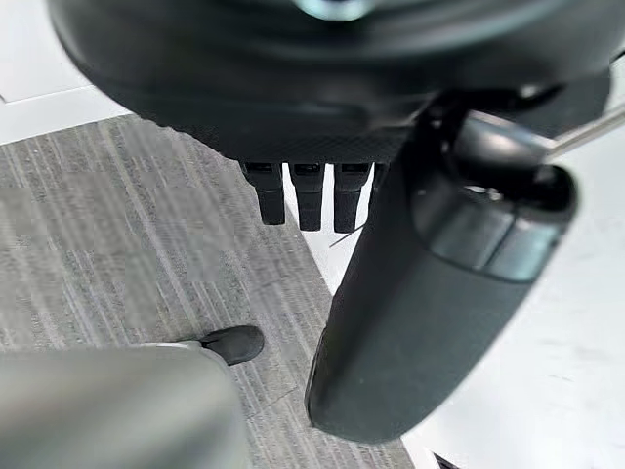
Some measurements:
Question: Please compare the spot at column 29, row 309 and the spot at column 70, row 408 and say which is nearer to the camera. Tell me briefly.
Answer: The spot at column 70, row 408 is nearer the lens.

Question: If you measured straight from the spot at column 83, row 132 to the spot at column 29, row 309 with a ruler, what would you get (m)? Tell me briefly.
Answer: ~0.332 m

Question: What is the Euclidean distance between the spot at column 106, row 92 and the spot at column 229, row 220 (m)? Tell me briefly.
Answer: Approximately 0.583 m.

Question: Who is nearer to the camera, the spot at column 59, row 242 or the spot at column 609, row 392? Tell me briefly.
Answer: It's the spot at column 609, row 392.

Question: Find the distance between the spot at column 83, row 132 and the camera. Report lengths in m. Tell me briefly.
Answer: About 0.549 m.

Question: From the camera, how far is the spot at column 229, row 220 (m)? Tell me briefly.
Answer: 0.610 m.

